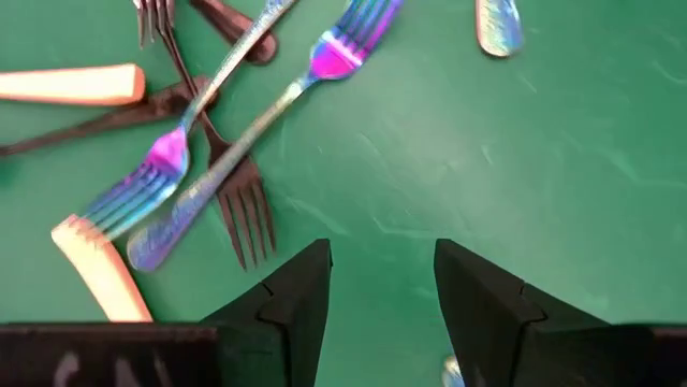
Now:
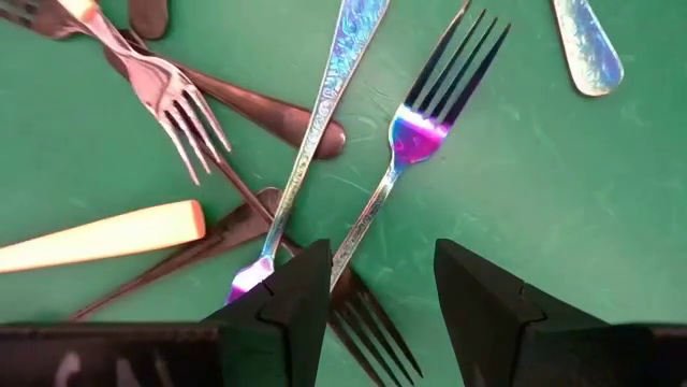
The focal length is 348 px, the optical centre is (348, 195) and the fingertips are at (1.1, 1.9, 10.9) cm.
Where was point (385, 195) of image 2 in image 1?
[291, 100]
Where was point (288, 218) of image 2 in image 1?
[209, 103]
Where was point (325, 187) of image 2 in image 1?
[250, 87]
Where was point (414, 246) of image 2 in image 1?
[309, 153]
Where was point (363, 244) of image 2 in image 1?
[264, 139]
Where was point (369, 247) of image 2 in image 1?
[271, 145]
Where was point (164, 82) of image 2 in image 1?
out of view
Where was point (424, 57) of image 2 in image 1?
out of view
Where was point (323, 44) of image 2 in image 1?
out of view
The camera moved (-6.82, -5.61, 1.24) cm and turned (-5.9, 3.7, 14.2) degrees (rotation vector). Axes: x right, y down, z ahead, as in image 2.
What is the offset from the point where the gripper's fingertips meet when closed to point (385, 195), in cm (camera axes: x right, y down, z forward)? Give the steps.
Match in image 1: (291, 100)
Lens distortion: small
With the camera's turn undone = (291, 100) rotated by (5.9, -3.7, -14.2) degrees = (238, 80)
Shift in x = 238 - 385 = -147 px
Pixels from centre = 238 - 348 = -110 px
Depth = (focal length * move right - pixels from centre * move ahead) / shift = (348 * (-6.82) - (-110) * 1.24) / (-147) = (-2373.36 - (-136.4)) / (-147) = -2236.96 / (-147) = 15.2 cm
Right of the camera = (x - centre x) * depth / focal length = (385 - 348) * 15.2 / 348 = 1.6 cm
Down from the camera = (y - centre y) * depth / focal length = (195 - 195) * 15.2 / 348 = 0.0 cm
Offset = (right, down, depth) - fingertips = (1.6, 0.0, 15.2) - (1.1, 1.9, 10.9) = (0.5, -1.9, 4.3) cm
Would the fingertips close on that exact spot? no
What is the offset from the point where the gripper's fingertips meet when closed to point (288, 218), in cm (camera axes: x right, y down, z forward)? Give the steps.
Match in image 1: (209, 103)
Lens distortion: small
With the camera's turn undone = (209, 103) rotated by (5.9, -3.7, -14.2) degrees = (154, 103)
Shift in x = 154 - 288 = -134 px
Pixels from centre = 154 - 348 = -194 px
Depth = (focal length * move right - pixels from centre * move ahead) / shift = (348 * (-6.82) - (-194) * 1.24) / (-134) = (-2373.36 - (-240.56)) / (-134) = -2132.8 / (-134) = 15.9 cm
Right of the camera = (x - centre x) * depth / focal length = (288 - 348) * 15.9 / 348 = -2.7 cm
Down from the camera = (y - centre y) * depth / focal length = (218 - 195) * 15.9 / 348 = 1.1 cm
Offset = (right, down, depth) - fingertips = (-2.7, 1.1, 15.9) - (1.1, 1.9, 10.9) = (-3.8, -0.8, 5.0) cm
Would the fingertips close on that exact spot? no
